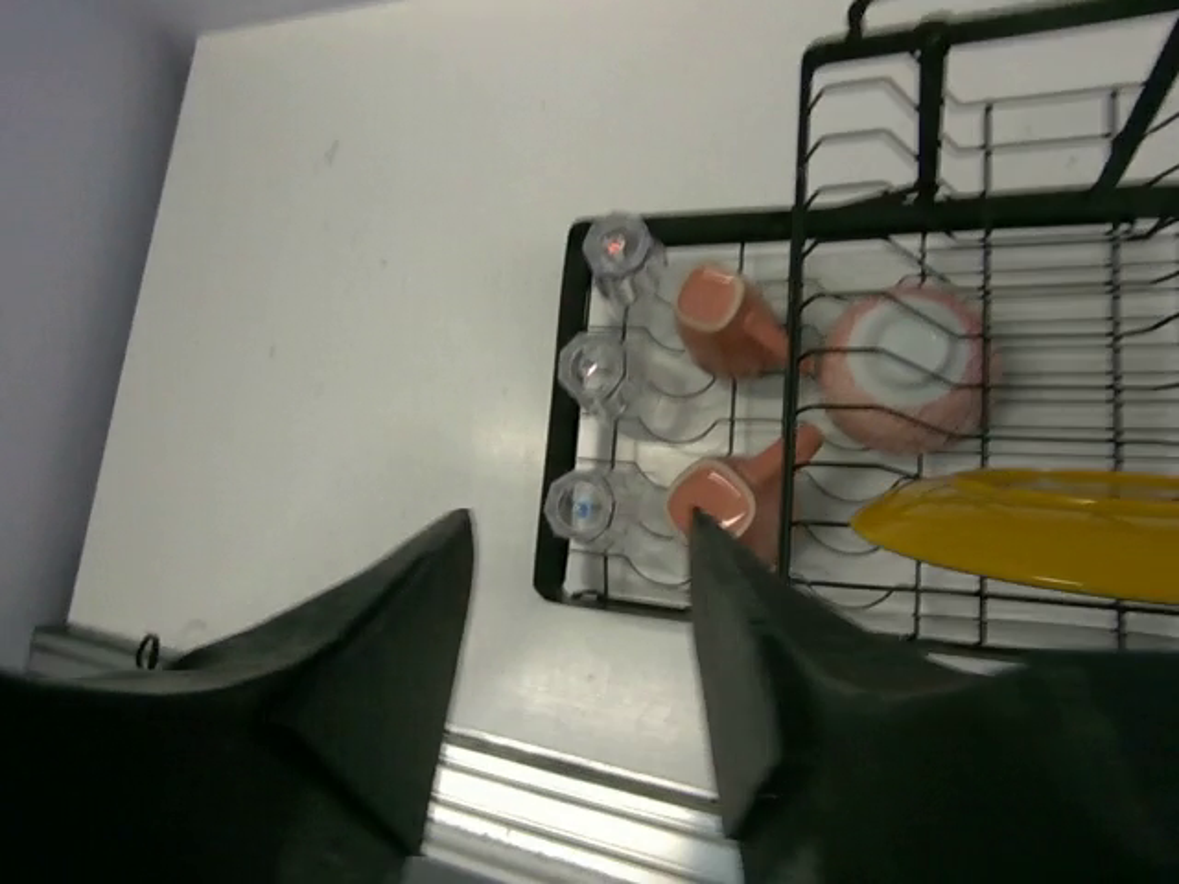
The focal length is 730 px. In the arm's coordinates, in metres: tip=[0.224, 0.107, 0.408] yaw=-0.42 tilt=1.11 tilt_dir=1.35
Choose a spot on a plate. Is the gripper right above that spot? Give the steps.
Plate: pixel (1032, 531)
Where the gripper would land: (809, 567)
Gap right in the picture ≈ 0.094 m
Gap up in the picture ≈ 0.003 m
Picture right, in the arm's axes = (cos(yaw), sin(yaw)) = (cos(-0.42), sin(-0.42)) = (0.913, -0.408)
Picture up, in the arm's axes = (-sin(yaw), cos(yaw)) = (0.408, 0.913)
Move = gap right × picture right + gap up × picture up = 0.094 × (0.913, -0.408) + 0.003 × (0.408, 0.913) = (0.087, -0.036) m
Target = tip + move = (0.224, 0.107) + (0.087, -0.036) = (0.311, 0.071) m
Length of the move = √(0.087² + (-0.036)²) = 0.094 m
Lined up (within 0.02 m)? 0.094 ≥ 0.02, so no
